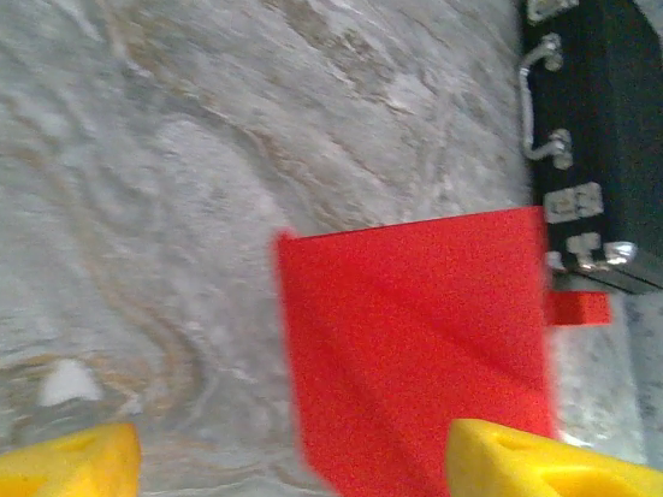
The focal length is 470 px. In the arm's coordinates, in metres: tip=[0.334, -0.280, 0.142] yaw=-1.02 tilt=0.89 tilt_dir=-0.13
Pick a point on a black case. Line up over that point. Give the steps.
Black case: at (603, 113)
Going straight down, the gripper lands at: (102, 407)
Error right in the picture ≈ 0.360 m
Error up in the picture ≈ 0.219 m
Picture right, in the arm's axes = (cos(yaw), sin(yaw)) = (cos(-1.02), sin(-1.02)) = (0.523, -0.852)
Picture up, in the arm's axes = (-sin(yaw), cos(yaw)) = (0.852, 0.523)
Move = error right × picture right + error up × picture up = 0.360 × (0.523, -0.852) + 0.219 × (0.852, 0.523) = (0.375, -0.192) m
New position = tip + move = (0.334, -0.280) + (0.375, -0.192) = (0.709, -0.472) m
Length of the move = √(0.375² + (-0.192)²) = 0.421 m
Already lined up (within 0.02 m)? 0.421 ≥ 0.02, so no
